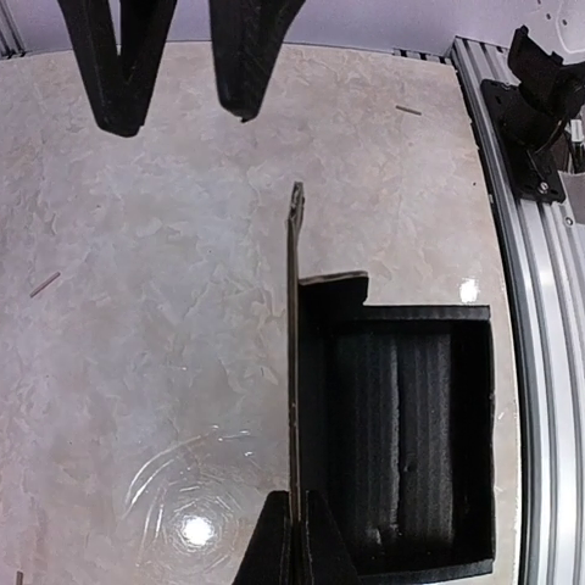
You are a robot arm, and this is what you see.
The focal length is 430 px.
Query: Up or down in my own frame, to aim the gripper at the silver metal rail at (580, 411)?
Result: down
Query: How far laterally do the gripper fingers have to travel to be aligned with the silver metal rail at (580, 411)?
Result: right 26.4cm
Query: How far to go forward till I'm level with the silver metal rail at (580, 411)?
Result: 17.4cm
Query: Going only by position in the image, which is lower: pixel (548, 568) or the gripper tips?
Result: pixel (548, 568)
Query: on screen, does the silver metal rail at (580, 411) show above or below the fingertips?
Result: above
